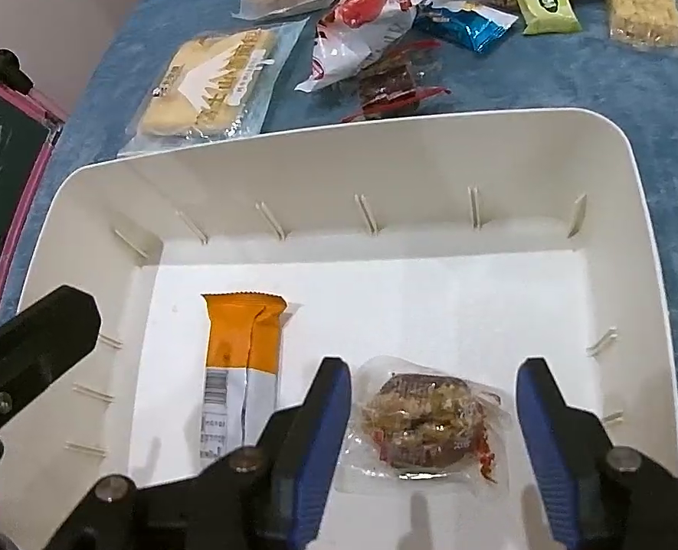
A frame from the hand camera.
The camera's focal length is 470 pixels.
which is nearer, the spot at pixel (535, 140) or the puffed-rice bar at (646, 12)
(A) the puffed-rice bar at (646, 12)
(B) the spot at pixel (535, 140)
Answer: B
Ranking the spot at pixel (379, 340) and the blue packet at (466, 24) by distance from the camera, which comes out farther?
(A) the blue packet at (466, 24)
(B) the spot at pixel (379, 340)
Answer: A
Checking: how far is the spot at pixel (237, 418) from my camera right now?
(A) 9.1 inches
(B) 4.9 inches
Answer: A
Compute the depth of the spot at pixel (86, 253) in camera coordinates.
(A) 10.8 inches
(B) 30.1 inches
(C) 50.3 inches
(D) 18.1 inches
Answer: A
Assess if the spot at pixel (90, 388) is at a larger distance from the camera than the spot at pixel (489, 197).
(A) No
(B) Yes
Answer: B
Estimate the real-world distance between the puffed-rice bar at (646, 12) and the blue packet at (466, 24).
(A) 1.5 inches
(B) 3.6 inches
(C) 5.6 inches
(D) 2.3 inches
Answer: C
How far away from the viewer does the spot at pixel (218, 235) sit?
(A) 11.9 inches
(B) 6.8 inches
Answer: A
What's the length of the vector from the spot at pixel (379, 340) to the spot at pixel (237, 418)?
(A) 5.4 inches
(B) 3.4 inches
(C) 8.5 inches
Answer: B
